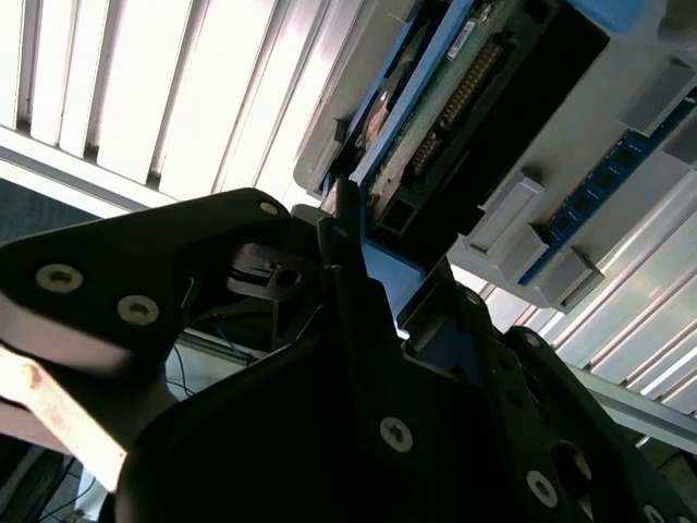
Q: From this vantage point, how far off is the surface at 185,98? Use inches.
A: 9.7 inches from the camera.
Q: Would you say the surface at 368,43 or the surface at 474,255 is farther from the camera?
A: The surface at 474,255 lies farther out.
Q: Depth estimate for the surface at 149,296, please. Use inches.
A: Estimated at 2.8 inches.
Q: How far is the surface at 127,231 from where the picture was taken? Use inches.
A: That's 3.2 inches.
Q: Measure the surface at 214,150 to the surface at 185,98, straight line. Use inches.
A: Somewhere around 1.3 inches.
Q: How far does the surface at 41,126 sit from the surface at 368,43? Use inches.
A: It comes to 7.9 inches.
